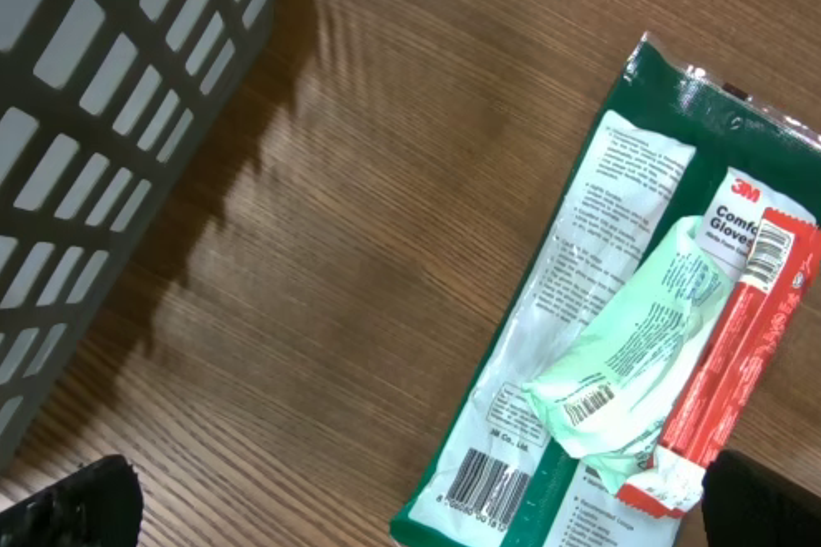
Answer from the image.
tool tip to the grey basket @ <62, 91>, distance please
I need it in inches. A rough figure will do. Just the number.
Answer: 7
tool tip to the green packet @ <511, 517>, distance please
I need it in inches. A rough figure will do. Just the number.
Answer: 8
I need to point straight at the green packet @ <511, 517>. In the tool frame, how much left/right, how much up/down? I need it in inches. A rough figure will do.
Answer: 2 right, 6 down
